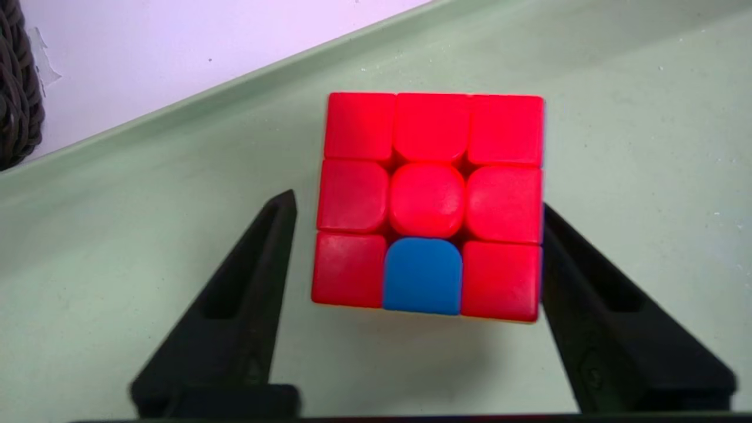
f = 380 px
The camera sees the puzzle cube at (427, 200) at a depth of 3.8 inches.
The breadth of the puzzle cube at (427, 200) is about 2.2 inches.
